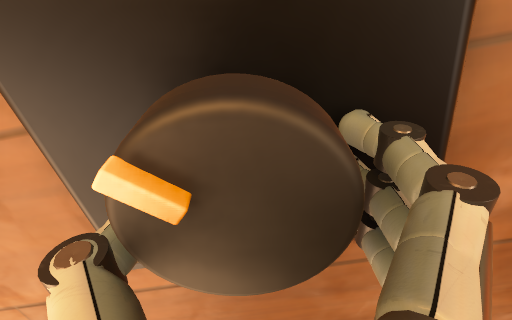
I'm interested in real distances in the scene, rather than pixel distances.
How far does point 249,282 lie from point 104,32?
0.095m

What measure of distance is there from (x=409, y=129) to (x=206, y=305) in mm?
210

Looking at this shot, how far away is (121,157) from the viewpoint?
0.206 ft

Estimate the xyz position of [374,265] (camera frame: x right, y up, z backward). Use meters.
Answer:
(0.042, -0.037, -0.100)

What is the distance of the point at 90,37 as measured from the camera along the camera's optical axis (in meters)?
0.097

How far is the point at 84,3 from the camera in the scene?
0.300 ft

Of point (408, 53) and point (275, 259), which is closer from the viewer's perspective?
point (275, 259)

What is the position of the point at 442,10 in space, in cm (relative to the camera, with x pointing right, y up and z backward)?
(6.2, 5.0, -9.4)

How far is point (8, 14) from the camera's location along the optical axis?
0.304 ft

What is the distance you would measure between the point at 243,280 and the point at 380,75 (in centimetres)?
8.7

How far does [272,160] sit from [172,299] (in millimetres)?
209

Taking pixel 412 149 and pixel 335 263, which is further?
pixel 335 263

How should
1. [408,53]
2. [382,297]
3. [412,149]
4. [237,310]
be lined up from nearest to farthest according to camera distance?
[382,297]
[412,149]
[408,53]
[237,310]

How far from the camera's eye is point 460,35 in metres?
0.099

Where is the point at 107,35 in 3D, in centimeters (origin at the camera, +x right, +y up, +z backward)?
(-5.1, 4.2, -9.7)

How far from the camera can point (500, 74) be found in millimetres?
134

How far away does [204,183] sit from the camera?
0.066 m

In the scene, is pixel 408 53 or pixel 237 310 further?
pixel 237 310

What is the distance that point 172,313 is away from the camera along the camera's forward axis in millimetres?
236

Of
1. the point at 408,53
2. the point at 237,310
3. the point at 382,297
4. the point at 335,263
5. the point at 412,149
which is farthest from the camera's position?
the point at 237,310

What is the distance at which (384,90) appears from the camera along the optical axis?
0.109 meters

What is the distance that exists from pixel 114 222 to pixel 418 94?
0.114 m
